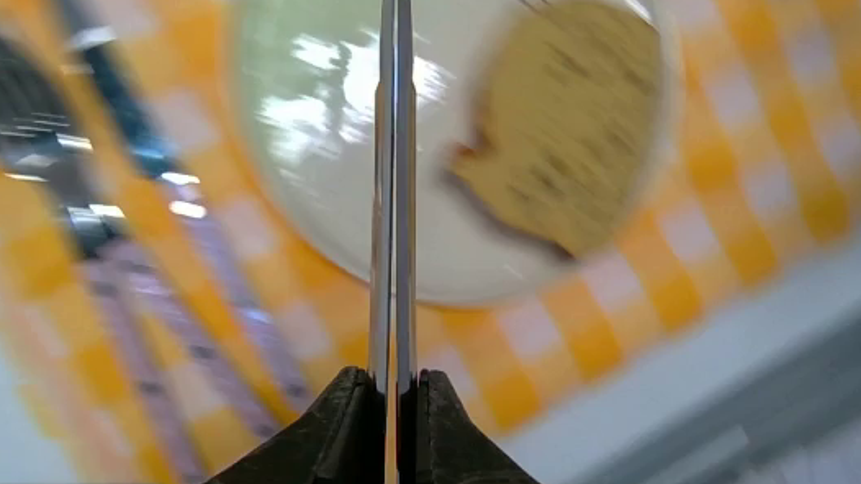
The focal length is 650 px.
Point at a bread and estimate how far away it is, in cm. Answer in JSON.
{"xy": [570, 102], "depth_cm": 31.4}
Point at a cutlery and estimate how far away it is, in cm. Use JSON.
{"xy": [7, 102], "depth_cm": 26.6}
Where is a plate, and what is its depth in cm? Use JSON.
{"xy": [305, 59], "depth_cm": 28.8}
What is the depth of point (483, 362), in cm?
31.7
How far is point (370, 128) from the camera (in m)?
0.30
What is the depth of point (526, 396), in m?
0.33
